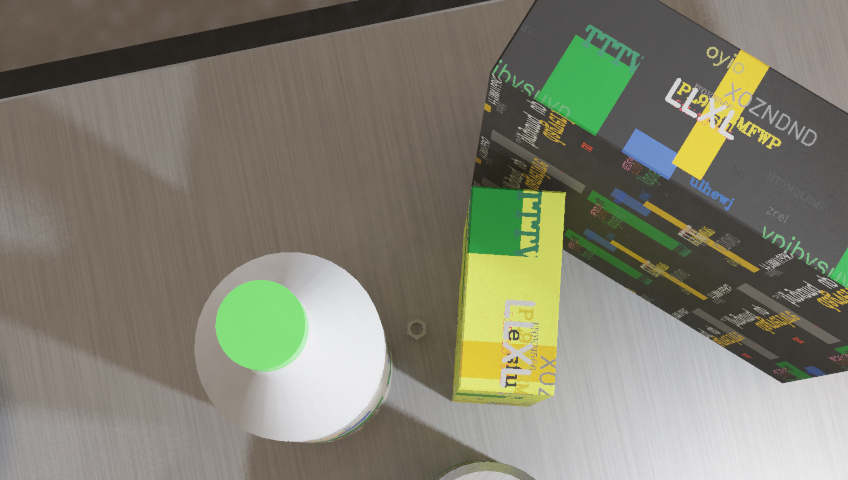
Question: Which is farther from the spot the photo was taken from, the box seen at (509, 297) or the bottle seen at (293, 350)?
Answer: The box

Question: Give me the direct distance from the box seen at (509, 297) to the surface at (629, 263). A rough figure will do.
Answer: 12 centimetres

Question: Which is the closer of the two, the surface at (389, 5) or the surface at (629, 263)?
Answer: The surface at (629, 263)

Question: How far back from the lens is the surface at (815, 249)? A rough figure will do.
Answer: 58 centimetres

